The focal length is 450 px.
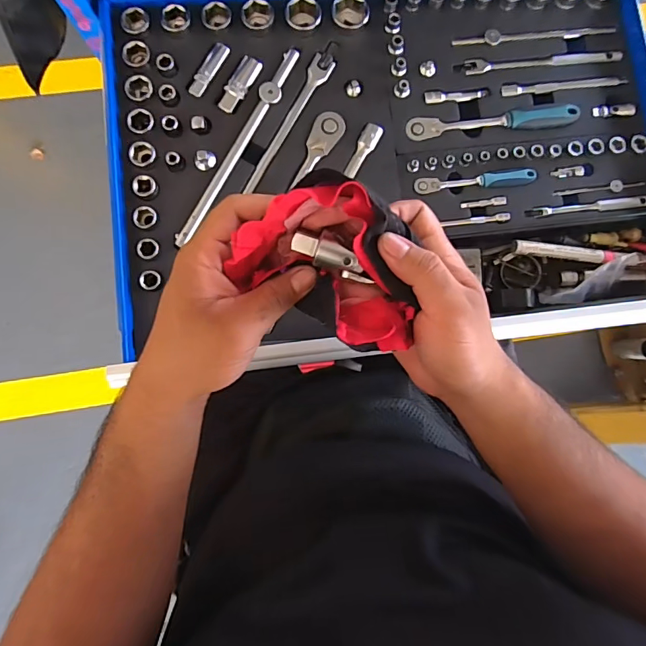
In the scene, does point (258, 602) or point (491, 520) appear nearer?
point (258, 602)

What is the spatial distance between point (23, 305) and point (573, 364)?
75.00 inches

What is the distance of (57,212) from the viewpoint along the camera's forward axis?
1668 millimetres

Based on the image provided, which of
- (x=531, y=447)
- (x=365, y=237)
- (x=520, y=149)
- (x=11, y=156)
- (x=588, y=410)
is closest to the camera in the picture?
(x=365, y=237)

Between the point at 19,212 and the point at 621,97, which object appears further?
the point at 19,212

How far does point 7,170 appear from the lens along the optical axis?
152.7cm

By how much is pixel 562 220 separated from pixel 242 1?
0.42 m

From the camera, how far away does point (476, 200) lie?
47.1 centimetres

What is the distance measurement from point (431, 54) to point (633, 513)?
46.5 cm

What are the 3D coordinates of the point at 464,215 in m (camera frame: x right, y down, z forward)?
(0.154, -0.117, 0.474)

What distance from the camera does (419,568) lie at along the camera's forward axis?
283 millimetres

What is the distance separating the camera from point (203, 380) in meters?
0.27

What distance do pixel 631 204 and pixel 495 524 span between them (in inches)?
14.95

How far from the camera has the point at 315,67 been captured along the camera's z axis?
0.47 m

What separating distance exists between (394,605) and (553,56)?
21.96 inches

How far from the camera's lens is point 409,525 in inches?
12.22

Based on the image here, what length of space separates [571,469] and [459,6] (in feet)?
1.61

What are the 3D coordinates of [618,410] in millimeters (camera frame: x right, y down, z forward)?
(787, 226, 1221)

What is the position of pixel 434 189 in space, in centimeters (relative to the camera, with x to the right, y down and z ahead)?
(12.0, -14.4, 46.9)

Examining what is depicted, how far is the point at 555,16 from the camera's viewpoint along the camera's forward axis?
0.49 metres

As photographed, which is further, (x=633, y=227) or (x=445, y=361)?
(x=633, y=227)

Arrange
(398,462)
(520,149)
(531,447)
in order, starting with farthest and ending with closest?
(520,149)
(398,462)
(531,447)

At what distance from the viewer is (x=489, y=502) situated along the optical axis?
0.35 meters
